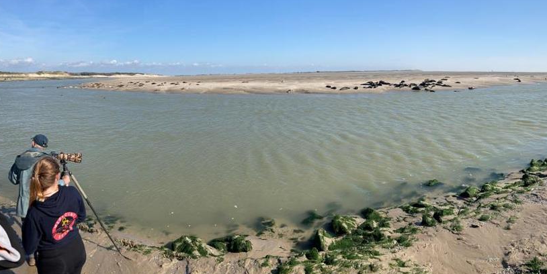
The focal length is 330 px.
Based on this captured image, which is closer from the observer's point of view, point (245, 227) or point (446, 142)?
point (245, 227)

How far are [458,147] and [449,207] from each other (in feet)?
23.1

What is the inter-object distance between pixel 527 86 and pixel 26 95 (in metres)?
73.4

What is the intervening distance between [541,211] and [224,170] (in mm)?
9258

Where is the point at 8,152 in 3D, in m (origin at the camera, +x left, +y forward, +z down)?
(11.20, 14.79, 0.62)

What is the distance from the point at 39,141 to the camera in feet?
20.2

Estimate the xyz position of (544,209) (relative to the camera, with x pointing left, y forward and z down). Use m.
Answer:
(-6.53, 7.51, 1.74)

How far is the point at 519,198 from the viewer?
27.3 ft

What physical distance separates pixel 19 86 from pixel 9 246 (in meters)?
78.7

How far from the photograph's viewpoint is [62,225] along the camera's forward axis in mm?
3819

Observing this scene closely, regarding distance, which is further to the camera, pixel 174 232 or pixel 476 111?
pixel 476 111

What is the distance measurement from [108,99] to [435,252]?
39327 mm

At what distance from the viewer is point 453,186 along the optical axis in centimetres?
1013

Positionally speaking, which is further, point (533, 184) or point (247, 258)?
point (533, 184)

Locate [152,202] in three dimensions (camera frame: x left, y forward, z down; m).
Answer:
(3.37, 9.51, 1.83)

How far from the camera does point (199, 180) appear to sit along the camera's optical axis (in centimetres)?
1102

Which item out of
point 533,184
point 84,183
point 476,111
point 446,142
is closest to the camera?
point 533,184

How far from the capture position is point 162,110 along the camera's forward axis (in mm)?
27282

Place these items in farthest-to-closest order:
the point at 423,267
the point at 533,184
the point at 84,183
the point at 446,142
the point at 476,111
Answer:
the point at 476,111, the point at 446,142, the point at 84,183, the point at 533,184, the point at 423,267

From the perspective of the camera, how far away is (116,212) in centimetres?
897

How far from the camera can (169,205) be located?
9300 millimetres

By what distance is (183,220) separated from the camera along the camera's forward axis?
8514mm

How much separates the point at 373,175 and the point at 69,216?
9217 mm
